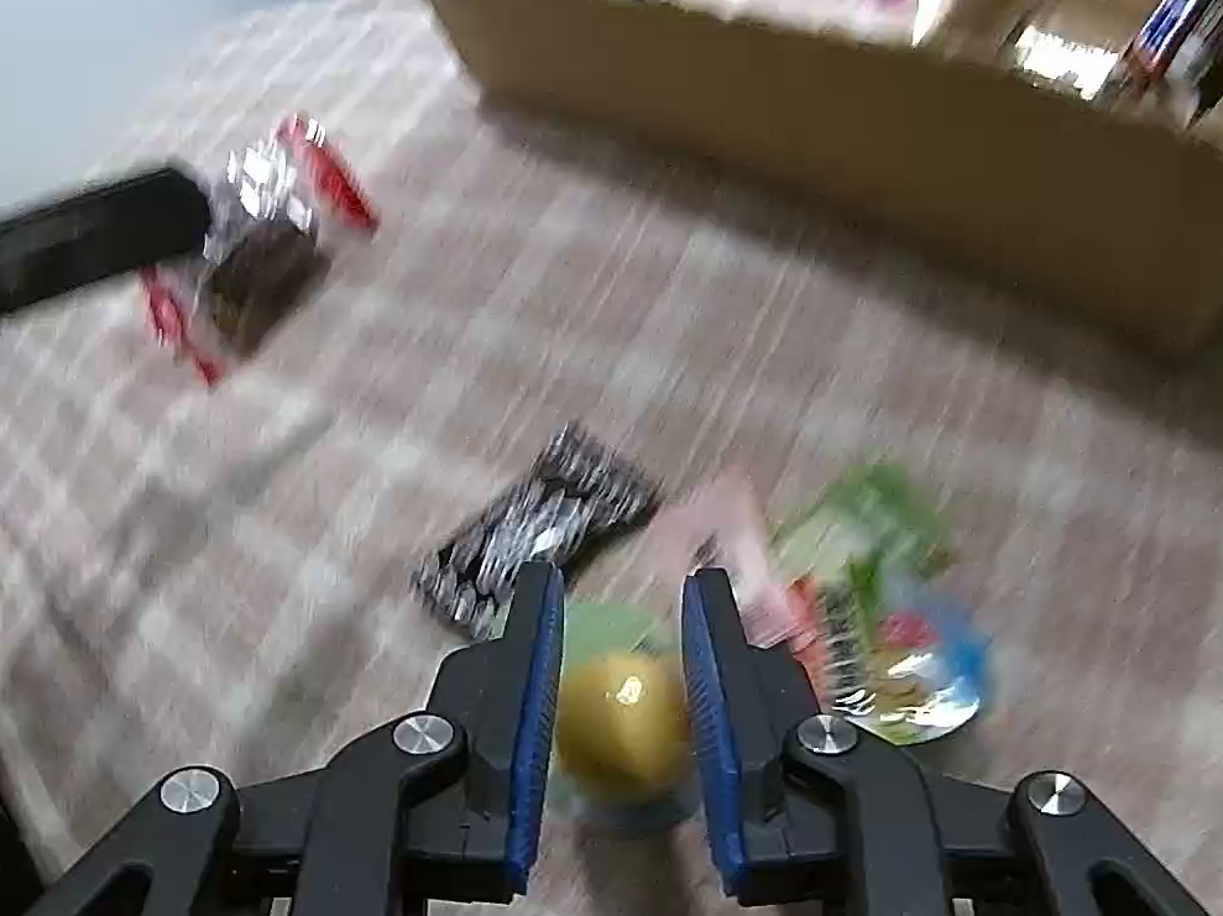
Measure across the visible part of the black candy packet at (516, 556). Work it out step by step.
Physical size ≈ 5.2 cm
Endpoints: (447, 622), (621, 457)
Size in the image = √((621 − 447)² + (622 − 457)²) = 240 px
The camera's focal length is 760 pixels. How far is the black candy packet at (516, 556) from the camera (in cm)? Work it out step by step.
Distance from the camera = focal length × physical size ÷ size in the image = 760 × 5.2 ÷ 240 = 16.5 cm
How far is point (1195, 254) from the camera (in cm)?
10.6
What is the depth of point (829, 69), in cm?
13.6
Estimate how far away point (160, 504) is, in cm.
21.1
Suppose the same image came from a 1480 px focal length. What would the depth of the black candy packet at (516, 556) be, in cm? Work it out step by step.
Distance from the camera = focal length × physical size ÷ size in the image = 1480 × 5.2 ÷ 240 = 32.1 cm
